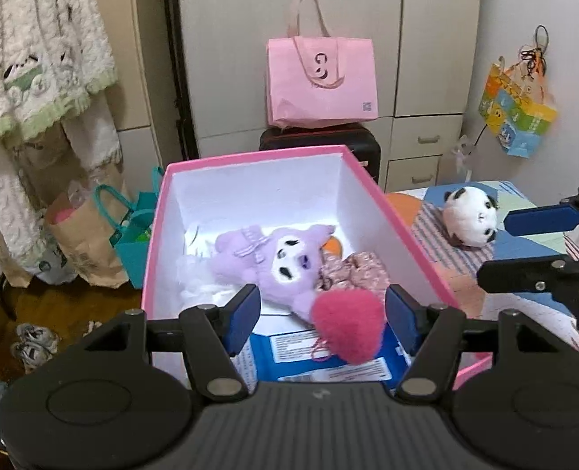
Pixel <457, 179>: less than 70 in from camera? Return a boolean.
True
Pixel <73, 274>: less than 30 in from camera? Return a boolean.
False
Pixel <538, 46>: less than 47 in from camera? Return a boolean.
True
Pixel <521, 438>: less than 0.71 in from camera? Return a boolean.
False
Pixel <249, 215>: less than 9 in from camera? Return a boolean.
False
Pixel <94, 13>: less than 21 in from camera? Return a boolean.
False
